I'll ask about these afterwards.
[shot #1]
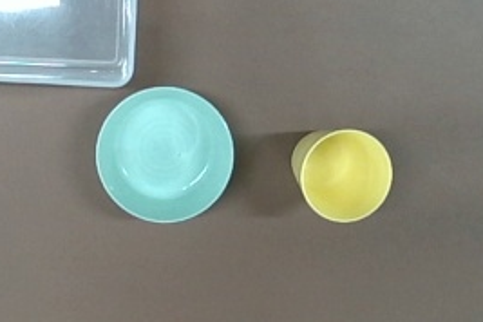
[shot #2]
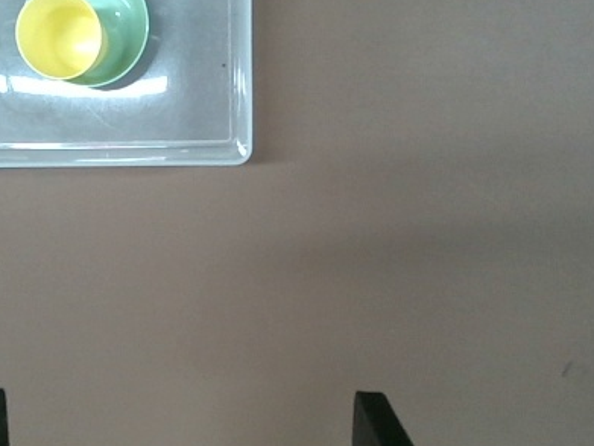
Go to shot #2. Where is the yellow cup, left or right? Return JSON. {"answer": "left"}
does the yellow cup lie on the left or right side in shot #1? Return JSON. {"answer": "right"}
